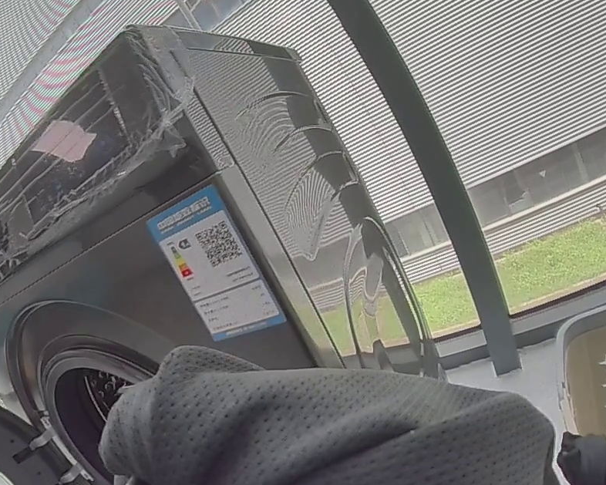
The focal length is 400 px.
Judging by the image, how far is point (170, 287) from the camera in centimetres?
29.8

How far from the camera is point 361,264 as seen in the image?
0.447 m

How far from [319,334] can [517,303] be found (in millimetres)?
948

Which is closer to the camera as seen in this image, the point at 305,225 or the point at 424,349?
the point at 305,225

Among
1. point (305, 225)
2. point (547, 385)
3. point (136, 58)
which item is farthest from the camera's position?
point (547, 385)

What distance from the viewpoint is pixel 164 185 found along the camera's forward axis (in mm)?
266

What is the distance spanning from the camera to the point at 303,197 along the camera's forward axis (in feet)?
1.205

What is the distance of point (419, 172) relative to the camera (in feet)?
3.065

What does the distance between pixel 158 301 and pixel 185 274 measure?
42 mm

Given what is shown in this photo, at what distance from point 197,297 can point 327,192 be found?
20.2 centimetres

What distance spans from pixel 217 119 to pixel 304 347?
17.5cm

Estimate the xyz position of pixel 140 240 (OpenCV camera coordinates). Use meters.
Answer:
(-0.123, -0.002, 0.289)

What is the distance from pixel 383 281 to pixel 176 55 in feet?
1.191

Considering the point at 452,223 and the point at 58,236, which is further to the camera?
the point at 452,223

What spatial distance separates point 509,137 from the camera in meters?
0.921

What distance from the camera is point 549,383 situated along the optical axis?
843 millimetres

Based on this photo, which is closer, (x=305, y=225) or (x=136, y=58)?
(x=136, y=58)

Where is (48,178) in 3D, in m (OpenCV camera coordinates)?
(-0.212, -0.056, 0.289)

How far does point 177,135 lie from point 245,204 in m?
0.065

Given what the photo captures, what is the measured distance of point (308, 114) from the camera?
1.643 feet

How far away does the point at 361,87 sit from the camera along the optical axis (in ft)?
2.929

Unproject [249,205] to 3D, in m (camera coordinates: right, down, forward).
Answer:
(-0.036, -0.026, 0.274)

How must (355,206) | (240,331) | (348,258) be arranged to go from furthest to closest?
1. (355,206)
2. (348,258)
3. (240,331)
